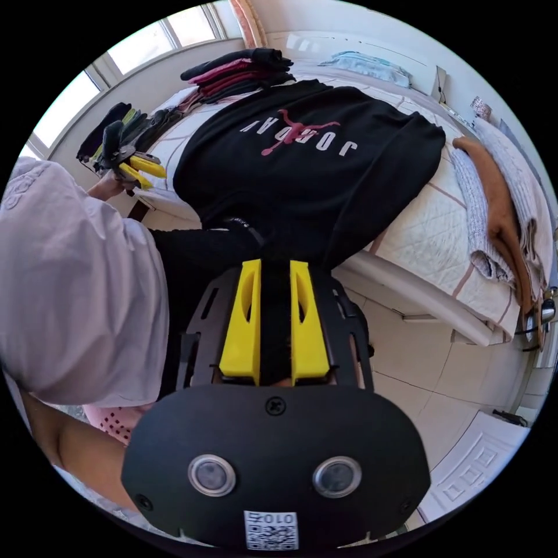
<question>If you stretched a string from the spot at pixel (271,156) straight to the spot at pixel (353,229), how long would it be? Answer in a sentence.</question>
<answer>Between the spot at pixel (271,156) and the spot at pixel (353,229), the distance is 20.4 centimeters.</answer>
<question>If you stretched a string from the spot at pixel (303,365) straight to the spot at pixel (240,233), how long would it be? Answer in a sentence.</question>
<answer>Between the spot at pixel (303,365) and the spot at pixel (240,233), the distance is 29.9 centimeters.</answer>
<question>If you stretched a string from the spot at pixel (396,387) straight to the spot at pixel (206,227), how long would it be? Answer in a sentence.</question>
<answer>Between the spot at pixel (396,387) and the spot at pixel (206,227), the distance is 109.0 centimeters.</answer>
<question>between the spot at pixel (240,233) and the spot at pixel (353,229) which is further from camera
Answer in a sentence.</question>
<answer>In this photo, of the spot at pixel (240,233) and the spot at pixel (353,229), the more distant one is the spot at pixel (240,233).</answer>
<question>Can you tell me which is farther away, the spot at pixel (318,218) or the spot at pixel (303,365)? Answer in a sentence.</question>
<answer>Between the spot at pixel (318,218) and the spot at pixel (303,365), the object deeper in the scene is the spot at pixel (318,218).</answer>
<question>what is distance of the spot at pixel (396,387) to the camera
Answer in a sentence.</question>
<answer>The distance from the camera to the spot at pixel (396,387) is 62.5 centimeters.</answer>
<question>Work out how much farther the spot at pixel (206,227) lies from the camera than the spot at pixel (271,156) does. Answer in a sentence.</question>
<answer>In this image, the spot at pixel (206,227) is behind the spot at pixel (271,156) by roughly 12.5 centimeters.</answer>
